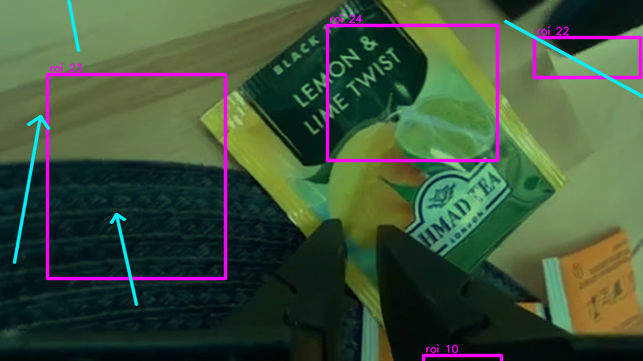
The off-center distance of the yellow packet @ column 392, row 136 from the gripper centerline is 6 millimeters right.
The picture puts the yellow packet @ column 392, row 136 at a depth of 102 millimeters.
